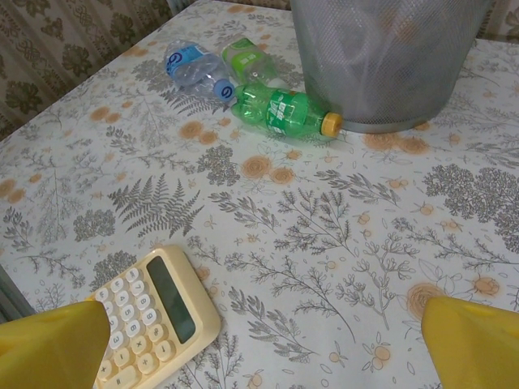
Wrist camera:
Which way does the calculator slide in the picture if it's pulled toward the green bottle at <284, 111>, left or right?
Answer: right
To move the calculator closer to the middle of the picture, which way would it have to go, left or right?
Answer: right
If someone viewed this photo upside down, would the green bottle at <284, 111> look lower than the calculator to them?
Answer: yes
